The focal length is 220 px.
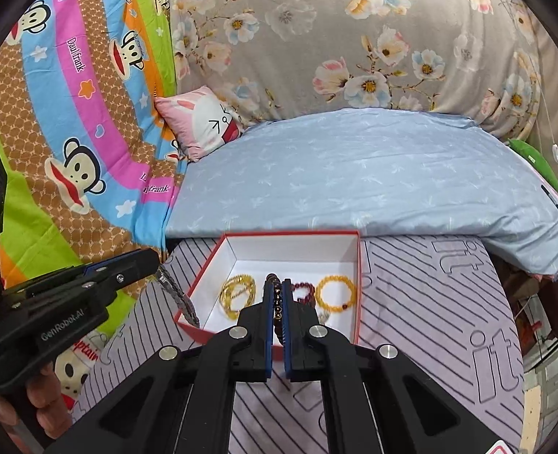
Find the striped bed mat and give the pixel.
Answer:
(440, 315)

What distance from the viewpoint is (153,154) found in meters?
0.679

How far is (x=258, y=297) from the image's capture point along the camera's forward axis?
1.124 ft

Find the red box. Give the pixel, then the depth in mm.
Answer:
[359, 275], 260 mm

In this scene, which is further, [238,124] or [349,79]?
[238,124]

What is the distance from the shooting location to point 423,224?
345 mm

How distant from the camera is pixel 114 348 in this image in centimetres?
28.4

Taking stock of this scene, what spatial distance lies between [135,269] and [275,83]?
3.538 feet

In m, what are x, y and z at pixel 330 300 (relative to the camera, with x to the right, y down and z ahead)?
(0.074, 0.106, 0.310)

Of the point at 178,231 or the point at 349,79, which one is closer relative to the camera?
the point at 178,231

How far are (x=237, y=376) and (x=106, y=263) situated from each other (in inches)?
4.01

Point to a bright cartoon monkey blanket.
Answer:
(77, 97)

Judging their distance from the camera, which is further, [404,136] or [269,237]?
[404,136]

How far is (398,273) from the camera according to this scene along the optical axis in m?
0.313

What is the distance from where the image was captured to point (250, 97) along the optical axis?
0.999m

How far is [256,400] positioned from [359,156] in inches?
24.36

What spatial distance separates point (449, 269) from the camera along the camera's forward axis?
0.285 metres

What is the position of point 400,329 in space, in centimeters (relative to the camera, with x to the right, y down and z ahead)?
(16.0, 13.3, 24.3)

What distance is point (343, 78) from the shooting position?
841 millimetres

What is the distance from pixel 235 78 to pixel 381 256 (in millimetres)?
1048
